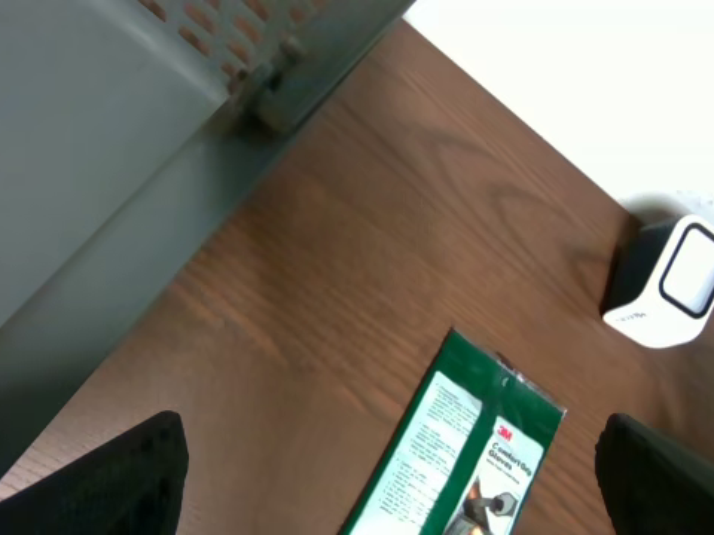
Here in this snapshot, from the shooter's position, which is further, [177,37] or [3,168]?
[177,37]

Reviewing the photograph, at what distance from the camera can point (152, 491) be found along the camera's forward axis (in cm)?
8.5

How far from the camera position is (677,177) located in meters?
0.480

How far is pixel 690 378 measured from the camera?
529 mm

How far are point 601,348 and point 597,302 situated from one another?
4.9 centimetres

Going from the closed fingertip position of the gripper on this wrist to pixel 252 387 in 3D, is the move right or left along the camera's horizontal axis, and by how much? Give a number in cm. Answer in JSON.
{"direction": "left", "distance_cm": 8.3}

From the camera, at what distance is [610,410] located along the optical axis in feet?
1.565

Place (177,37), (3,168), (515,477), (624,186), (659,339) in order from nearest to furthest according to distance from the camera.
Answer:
(3,168) < (177,37) < (515,477) < (659,339) < (624,186)

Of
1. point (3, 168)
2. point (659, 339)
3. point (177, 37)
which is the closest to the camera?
point (3, 168)

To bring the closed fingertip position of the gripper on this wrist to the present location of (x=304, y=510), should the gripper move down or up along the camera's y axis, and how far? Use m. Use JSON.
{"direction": "down", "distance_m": 0.145}

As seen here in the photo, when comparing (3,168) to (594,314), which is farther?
(594,314)

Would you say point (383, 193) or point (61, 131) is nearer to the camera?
point (61, 131)

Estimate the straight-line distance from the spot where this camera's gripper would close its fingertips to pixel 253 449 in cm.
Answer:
28.8

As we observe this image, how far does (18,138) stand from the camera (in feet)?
1.116

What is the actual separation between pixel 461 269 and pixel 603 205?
0.217 meters

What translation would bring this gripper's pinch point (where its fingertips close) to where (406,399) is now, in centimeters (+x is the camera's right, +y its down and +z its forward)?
(3.6, 7.6, 30.8)

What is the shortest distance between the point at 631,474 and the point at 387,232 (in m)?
0.356

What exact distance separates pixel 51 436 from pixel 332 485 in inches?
7.48

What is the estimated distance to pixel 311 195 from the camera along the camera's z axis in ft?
1.347

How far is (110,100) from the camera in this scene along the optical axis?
36.4cm

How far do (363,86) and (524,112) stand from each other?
18.3cm

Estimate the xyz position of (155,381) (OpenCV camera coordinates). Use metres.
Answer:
(-0.138, 0.078, 0.342)

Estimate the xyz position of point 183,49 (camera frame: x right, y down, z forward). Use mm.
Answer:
(-130, -165, 375)

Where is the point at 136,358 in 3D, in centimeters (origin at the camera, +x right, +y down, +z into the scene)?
(-15.0, 6.3, 34.1)

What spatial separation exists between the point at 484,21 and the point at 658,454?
464 millimetres

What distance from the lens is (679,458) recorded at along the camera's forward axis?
0.227 ft

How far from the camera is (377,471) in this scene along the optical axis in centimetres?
37.8
